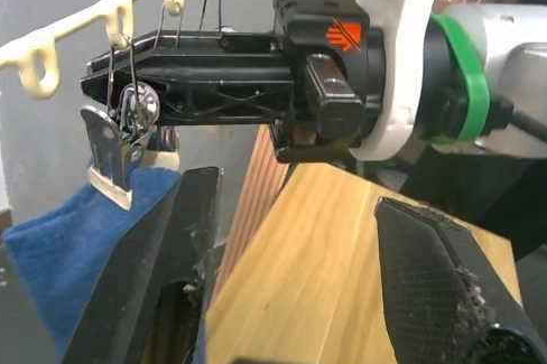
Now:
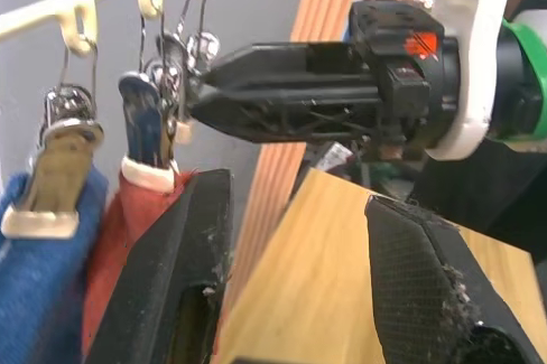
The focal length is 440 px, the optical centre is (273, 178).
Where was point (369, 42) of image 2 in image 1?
moved
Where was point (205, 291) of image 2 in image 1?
on the gripper
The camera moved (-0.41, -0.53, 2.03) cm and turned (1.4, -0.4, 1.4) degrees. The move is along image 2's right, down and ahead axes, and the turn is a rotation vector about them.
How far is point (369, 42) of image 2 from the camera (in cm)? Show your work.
Same point in image 1: it moved, so can't triangulate
Depth by eye: about 15.6 cm
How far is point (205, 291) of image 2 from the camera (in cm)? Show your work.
Same point in image 1: it moves with the camera, so can't triangulate
Depth by eye: about 6.5 cm
